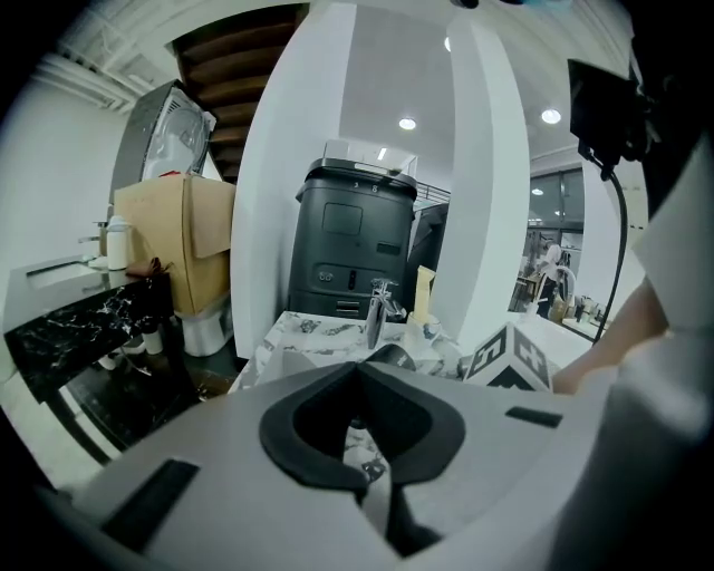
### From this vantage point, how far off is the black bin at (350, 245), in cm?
69.2 centimetres

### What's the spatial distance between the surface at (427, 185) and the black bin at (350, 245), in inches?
261.3 inches

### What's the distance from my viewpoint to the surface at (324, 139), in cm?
148.3 centimetres

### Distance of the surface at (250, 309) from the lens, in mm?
633 millimetres

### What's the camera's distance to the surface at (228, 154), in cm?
146.1 centimetres

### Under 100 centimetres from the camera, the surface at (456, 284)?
Yes

